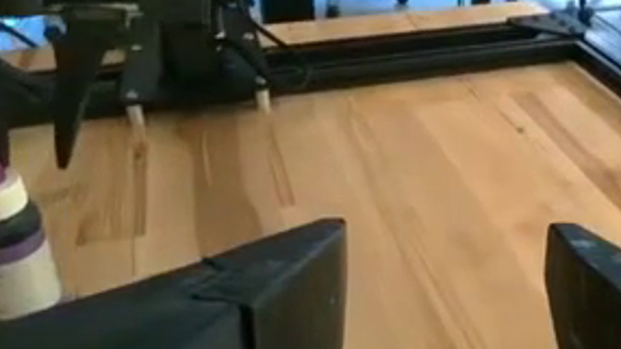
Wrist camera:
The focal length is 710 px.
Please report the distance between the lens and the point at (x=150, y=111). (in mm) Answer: From the lens, the point at (x=150, y=111) is about 618mm away.
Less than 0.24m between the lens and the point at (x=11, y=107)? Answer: Nope
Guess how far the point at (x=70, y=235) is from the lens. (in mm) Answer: The depth of the point at (x=70, y=235) is 478mm.
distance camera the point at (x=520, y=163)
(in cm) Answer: The point at (x=520, y=163) has a depth from the camera of 51.8cm.
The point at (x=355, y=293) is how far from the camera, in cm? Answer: Relative to the camera, the point at (x=355, y=293) sits at a depth of 41.2cm.
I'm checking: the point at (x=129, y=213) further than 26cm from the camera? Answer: Yep
